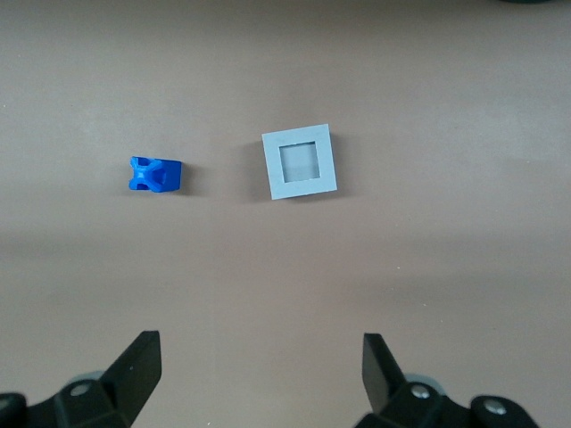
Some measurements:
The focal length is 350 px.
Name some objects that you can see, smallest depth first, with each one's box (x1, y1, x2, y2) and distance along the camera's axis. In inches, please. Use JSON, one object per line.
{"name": "blue plastic block", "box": [129, 157, 182, 193], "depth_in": 18.5}
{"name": "blue plastic block", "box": [262, 124, 337, 200], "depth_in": 18.7}

